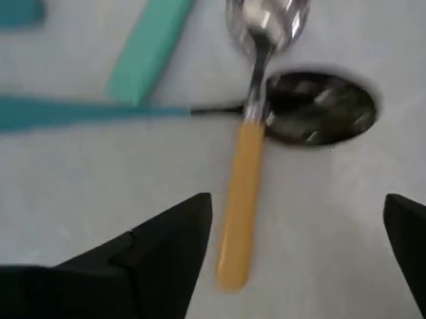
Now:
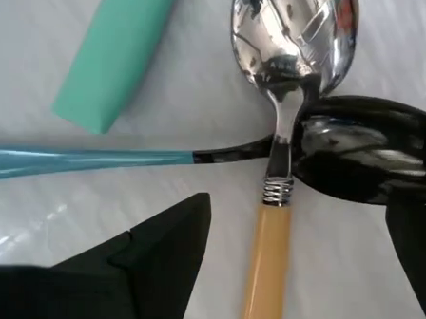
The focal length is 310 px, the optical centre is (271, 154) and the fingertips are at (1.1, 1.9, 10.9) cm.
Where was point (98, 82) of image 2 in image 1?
[136, 63]
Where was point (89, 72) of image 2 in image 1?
[131, 57]
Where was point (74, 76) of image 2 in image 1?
[121, 60]
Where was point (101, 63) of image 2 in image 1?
[139, 49]
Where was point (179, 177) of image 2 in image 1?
[178, 129]
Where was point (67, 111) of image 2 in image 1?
[115, 90]
